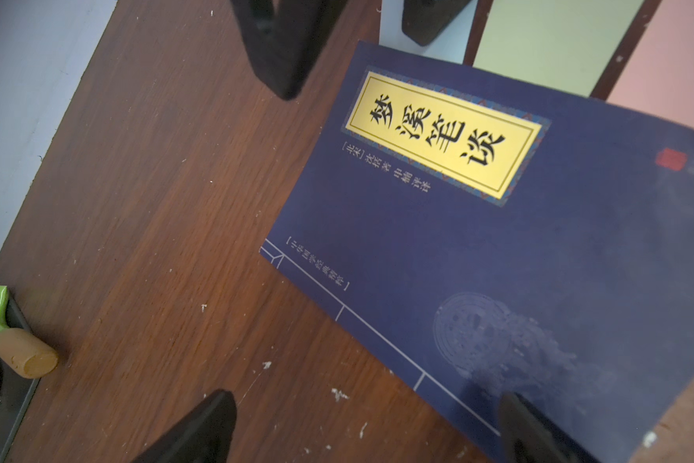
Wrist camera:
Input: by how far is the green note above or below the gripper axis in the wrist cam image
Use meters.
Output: Relative to where the jaws point in the wrist view, the green note is 0.112 m up.
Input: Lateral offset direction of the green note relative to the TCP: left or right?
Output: To reach the green note, the hand has to go right.
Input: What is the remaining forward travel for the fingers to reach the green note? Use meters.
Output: For the fingertips to be even with the green note, the arm must advance 0.088 m.
